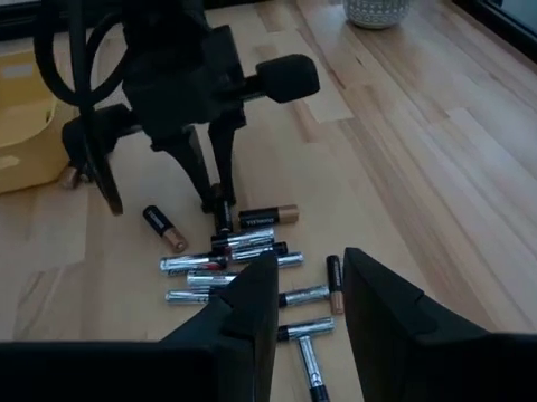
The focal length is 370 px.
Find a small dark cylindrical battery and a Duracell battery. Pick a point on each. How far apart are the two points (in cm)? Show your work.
Small dark cylindrical battery: at (333, 260), depth ≈ 27.1 cm
Duracell battery: at (154, 217), depth ≈ 29.5 cm
Gap across the image ≈ 14.4 cm
Depth gap = 29.5 - 27.1 = 2.4 cm
Total distance = √(gap across the image² + depth gap²) = √(14.4² + 2.4²) = 14.6 cm
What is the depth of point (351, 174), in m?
0.33
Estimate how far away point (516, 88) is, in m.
0.41
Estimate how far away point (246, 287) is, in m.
0.08
